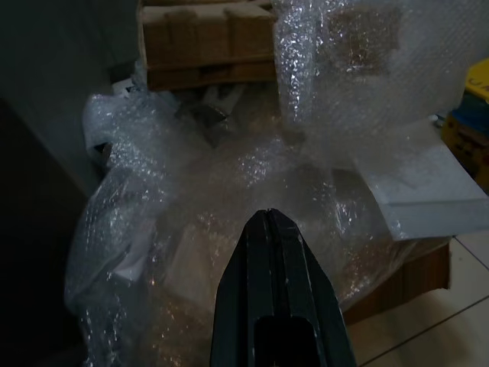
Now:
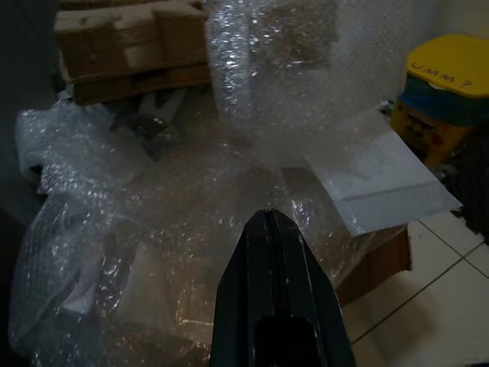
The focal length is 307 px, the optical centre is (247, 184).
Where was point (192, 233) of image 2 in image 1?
[239, 220]
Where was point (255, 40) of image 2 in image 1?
[321, 43]
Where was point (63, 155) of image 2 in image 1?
[130, 135]
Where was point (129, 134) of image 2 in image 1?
[191, 122]
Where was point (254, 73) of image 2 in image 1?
[317, 73]
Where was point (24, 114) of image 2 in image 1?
[94, 97]
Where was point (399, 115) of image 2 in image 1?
[449, 132]
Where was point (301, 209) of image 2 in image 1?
[344, 210]
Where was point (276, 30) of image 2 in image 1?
[341, 34]
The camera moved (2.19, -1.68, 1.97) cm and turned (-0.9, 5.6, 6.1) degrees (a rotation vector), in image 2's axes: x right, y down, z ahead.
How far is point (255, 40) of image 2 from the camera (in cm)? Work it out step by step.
Same point in image 1: (321, 43)
Lens distortion: small
Without the rotation = (321, 43) rotated by (0.9, -5.6, -6.1) degrees = (275, 34)
Disparity in x = 275 - 255 = 20 px
Pixels from centre = 275 - 247 = 28 px
Depth = (focal length × move right - pixels from centre × move ahead) / disparity = (307 × 2.19 - 28 × 1.97) / 20 = (672.33 - 55.16) / 20 = 617.17 / 20 = 30.9 cm
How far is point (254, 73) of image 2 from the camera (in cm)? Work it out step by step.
Same point in image 1: (317, 73)
Lens distortion: small
Without the rotation = (317, 73) rotated by (0.9, -5.6, -6.1) degrees = (274, 64)
Disparity in x = 274 - 254 = 20 px
Pixels from centre = 274 - 247 = 27 px
Depth = (focal length × move right - pixels from centre × move ahead) / disparity = (307 × 2.19 - 27 × 1.97) / 20 = (672.33 - 53.19) / 20 = 619.14 / 20 = 31.0 cm
